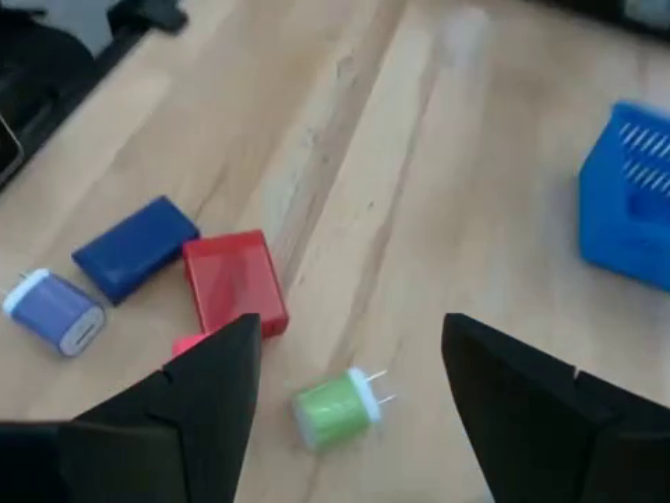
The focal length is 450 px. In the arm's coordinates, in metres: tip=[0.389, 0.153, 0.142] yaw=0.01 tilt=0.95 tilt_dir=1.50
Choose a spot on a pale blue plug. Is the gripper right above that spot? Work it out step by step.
Pale blue plug: pixel (57, 310)
Going straight down, the gripper lands at: (297, 445)
Offset right in the picture ≈ -0.116 m
Offset up in the picture ≈ 0.048 m
Picture right, in the arm's axes = (cos(yaw), sin(yaw)) = (cos(0.01), sin(0.01)) = (1.000, 0.010)
Picture up, in the arm's axes = (-sin(yaw), cos(yaw)) = (-0.010, 1.000)
Move = offset right · picture right + offset up · picture up = -0.116 · (1.000, 0.010) + 0.048 · (-0.010, 1.000) = (-0.116, 0.047) m
Target = tip + move = (0.389, 0.153) + (-0.116, 0.047) = (0.273, 0.200) m
Length of the move = √((-0.116)² + 0.047²) = 0.125 m
Lined up (within 0.02 m)? 0.125 ≥ 0.02, so no
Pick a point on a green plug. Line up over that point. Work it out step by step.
Green plug: pixel (338, 405)
Going straight down, the gripper lands at: (297, 445)
Offset right in the picture ≈ 0.016 m
Offset up in the picture ≈ 0.012 m
Picture right, in the arm's axes = (cos(yaw), sin(yaw)) = (cos(0.01), sin(0.01)) = (1.000, 0.010)
Picture up, in the arm's axes = (-sin(yaw), cos(yaw)) = (-0.010, 1.000)
Move = offset right · picture right + offset up · picture up = 0.016 · (1.000, 0.010) + 0.012 · (-0.010, 1.000) = (0.016, 0.012) m
Target = tip + move = (0.389, 0.153) + (0.016, 0.012) = (0.405, 0.165) m
Length of the move = √(0.016² + 0.012²) = 0.02000 m
Lined up before the move (within 0.02 m)? 0.02000 ≥ 0.02, so no
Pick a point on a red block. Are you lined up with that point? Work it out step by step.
Red block: pixel (232, 284)
Going straight down, the gripper lands at: (297, 445)
Offset right in the picture ≈ -0.037 m
Offset up in the picture ≈ 0.069 m
Picture right, in the arm's axes = (cos(yaw), sin(yaw)) = (cos(0.01), sin(0.01)) = (1.000, 0.010)
Picture up, in the arm's axes = (-sin(yaw), cos(yaw)) = (-0.010, 1.000)
Move = offset right · picture right + offset up · picture up = -0.037 · (1.000, 0.010) + 0.069 · (-0.010, 1.000) = (-0.038, 0.069) m
Target = tip + move = (0.389, 0.153) + (-0.038, 0.069) = (0.351, 0.222) m
Length of the move = √((-0.038)² + 0.069²) = 0.079 m
Lined up (within 0.02 m)? 0.079 ≥ 0.02, so no
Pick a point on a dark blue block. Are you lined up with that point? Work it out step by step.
Dark blue block: pixel (136, 250)
Going straight down, the gripper lands at: (297, 445)
Offset right in the picture ≈ -0.091 m
Offset up in the picture ≈ 0.090 m
Picture right, in the arm's axes = (cos(yaw), sin(yaw)) = (cos(0.01), sin(0.01)) = (1.000, 0.010)
Picture up, in the arm's axes = (-sin(yaw), cos(yaw)) = (-0.010, 1.000)
Move = offset right · picture right + offset up · picture up = -0.091 · (1.000, 0.010) + 0.090 · (-0.010, 1.000) = (-0.092, 0.089) m
Target = tip + move = (0.389, 0.153) + (-0.092, 0.089) = (0.297, 0.242) m
Length of the move = √((-0.092)² + 0.089²) = 0.128 m
Lined up (within 0.02 m)? 0.128 ≥ 0.02, so no
